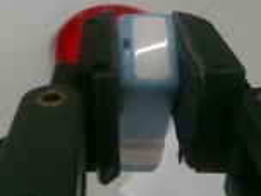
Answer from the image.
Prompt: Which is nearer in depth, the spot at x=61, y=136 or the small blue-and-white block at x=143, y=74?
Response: It's the spot at x=61, y=136.

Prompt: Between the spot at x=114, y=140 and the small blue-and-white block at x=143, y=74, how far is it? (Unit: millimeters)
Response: Close to 20 millimeters.

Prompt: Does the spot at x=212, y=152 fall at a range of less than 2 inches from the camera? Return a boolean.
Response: False

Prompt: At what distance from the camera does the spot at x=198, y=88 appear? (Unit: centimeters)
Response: Looks like 8.5 centimeters.

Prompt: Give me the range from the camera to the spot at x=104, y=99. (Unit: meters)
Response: 0.084 meters.

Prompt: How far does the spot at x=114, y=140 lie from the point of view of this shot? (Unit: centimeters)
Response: 8.9 centimeters, roughly.

